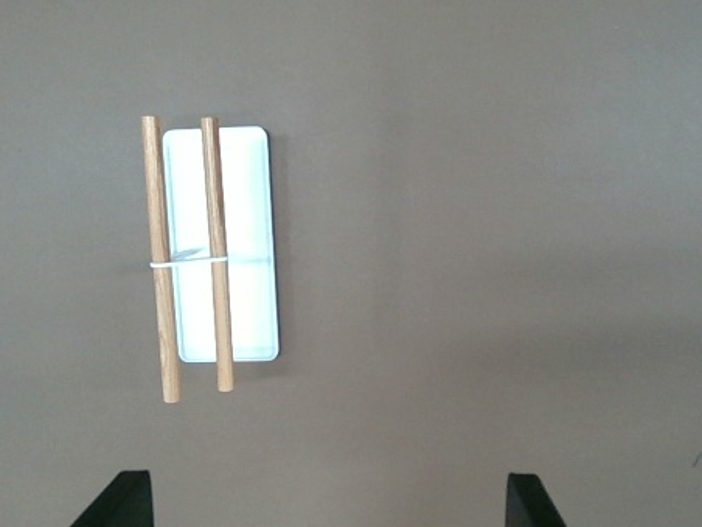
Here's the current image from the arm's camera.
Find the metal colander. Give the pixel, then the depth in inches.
This photo doesn't show any metal colander.
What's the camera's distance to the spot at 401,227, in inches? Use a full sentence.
The range from the camera to the spot at 401,227 is 24.3 in.
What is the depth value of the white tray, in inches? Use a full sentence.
The white tray lies at roughly 24.3 in from the camera.
